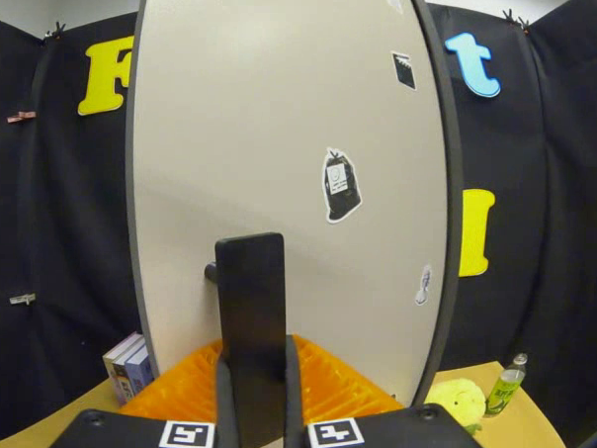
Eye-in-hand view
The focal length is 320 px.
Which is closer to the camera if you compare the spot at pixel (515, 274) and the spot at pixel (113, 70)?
The spot at pixel (113, 70)
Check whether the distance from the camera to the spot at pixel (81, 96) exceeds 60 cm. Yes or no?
Yes
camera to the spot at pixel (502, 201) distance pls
90.0 cm
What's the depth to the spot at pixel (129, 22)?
74.4 cm
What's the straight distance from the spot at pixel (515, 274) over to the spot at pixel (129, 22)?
161.5 cm
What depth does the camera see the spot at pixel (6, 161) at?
66.7 cm
